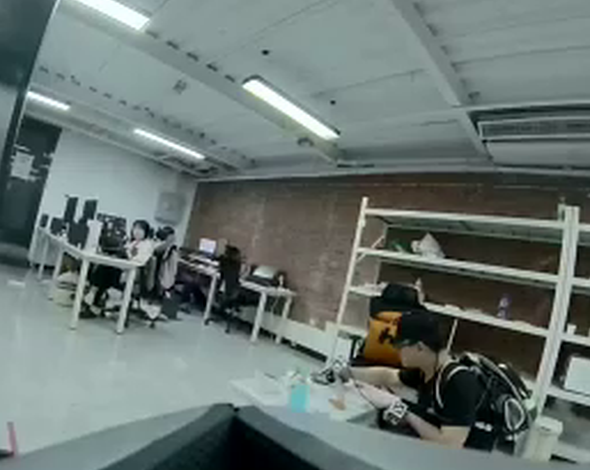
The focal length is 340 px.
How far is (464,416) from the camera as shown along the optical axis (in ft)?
4.29

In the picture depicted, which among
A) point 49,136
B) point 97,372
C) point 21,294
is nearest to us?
point 97,372

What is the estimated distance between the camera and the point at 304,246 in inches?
201.14

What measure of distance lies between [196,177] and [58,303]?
12.276 feet

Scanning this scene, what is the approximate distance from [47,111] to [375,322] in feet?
17.71

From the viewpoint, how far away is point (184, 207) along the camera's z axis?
6.09 m

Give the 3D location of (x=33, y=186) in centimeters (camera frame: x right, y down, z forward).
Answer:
(-409.6, -79.9, 452.1)

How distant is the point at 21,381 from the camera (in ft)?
5.13

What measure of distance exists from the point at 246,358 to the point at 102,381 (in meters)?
1.88

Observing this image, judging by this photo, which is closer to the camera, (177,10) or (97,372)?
(97,372)

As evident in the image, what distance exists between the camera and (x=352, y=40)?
2573mm

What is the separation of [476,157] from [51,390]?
4665 millimetres

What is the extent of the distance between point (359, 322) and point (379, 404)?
2.36 metres

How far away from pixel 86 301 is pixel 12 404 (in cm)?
212.5

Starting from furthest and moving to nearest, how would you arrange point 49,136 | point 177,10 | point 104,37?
point 49,136
point 104,37
point 177,10

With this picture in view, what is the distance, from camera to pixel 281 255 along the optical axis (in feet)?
17.56

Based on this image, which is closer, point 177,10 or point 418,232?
point 177,10

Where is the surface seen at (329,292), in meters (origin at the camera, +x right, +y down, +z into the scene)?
(0.469, 0.766, 4.660)

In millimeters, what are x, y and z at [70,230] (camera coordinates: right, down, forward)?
(-2411, -59, 3258)

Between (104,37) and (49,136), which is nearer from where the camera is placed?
(104,37)

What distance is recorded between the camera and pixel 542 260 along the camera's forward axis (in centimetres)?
309.9

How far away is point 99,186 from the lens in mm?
5078

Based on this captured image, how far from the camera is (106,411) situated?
164.6 centimetres
